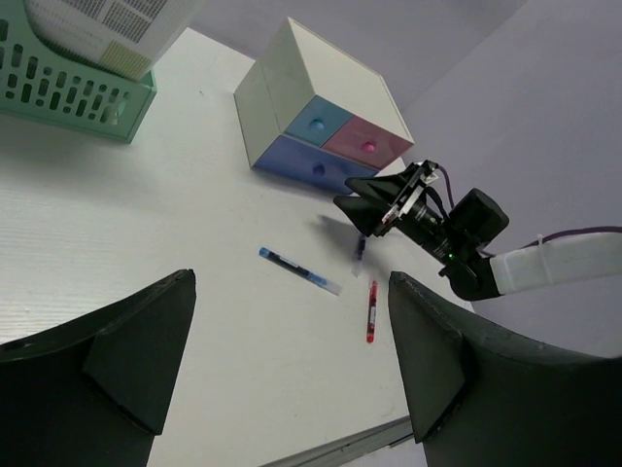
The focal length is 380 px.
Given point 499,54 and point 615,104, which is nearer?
point 615,104

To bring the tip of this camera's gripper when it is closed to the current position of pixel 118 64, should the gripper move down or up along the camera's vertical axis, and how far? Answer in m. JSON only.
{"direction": "up", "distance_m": 0.188}

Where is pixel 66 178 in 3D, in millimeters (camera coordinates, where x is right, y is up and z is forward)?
(-247, 61, 394)

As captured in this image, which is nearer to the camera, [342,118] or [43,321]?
[43,321]

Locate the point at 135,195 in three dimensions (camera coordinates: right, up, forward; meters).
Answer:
(-0.193, 0.048, 0.436)

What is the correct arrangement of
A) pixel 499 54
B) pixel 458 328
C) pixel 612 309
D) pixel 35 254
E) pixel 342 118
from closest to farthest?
pixel 458 328, pixel 35 254, pixel 342 118, pixel 612 309, pixel 499 54

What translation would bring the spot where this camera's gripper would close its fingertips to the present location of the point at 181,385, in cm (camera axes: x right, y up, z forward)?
(-11.2, -12.5, 21.4)

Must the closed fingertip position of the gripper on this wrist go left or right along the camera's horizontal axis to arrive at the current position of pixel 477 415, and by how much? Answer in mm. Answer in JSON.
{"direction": "right", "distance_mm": 38}

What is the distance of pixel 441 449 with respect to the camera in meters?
0.091

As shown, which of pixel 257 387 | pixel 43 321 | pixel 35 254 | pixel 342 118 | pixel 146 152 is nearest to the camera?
pixel 43 321

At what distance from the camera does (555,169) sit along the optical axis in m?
0.788

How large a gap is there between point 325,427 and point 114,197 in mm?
354

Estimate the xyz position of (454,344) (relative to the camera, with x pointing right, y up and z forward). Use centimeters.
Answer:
(3.3, -2.3, 8.3)

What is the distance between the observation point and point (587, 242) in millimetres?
452

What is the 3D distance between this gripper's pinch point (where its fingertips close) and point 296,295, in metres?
0.375

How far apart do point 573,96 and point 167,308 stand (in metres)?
0.938

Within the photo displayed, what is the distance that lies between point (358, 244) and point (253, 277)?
0.816 ft

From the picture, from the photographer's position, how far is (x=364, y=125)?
1.865 ft

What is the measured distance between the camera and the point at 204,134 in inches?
22.20

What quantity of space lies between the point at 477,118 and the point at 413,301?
37.39 inches

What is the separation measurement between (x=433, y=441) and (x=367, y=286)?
21.19 inches

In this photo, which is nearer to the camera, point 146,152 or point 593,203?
point 146,152

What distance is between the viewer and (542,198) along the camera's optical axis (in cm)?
80.0

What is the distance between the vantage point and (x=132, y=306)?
0.340 feet

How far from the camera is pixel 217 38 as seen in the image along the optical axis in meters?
0.728

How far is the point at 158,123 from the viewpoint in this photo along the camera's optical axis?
51.7 centimetres

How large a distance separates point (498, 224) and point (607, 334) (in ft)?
1.287
